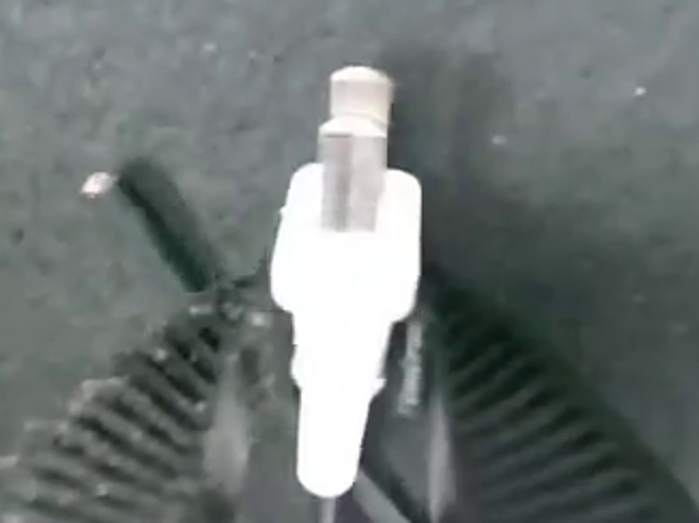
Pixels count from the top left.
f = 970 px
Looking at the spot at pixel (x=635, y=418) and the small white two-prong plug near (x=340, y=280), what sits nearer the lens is the small white two-prong plug near (x=340, y=280).
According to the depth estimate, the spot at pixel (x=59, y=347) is 13 centimeters from the camera.
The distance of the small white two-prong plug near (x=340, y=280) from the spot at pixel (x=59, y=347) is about 4 centimeters.
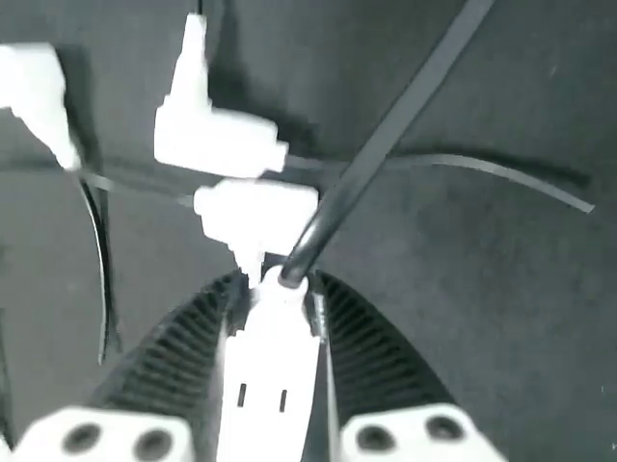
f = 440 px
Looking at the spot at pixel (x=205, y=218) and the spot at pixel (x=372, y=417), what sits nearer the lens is the spot at pixel (x=372, y=417).
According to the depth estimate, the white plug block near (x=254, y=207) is 20 centimeters from the camera.
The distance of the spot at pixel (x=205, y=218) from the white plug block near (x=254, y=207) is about 3 centimeters.
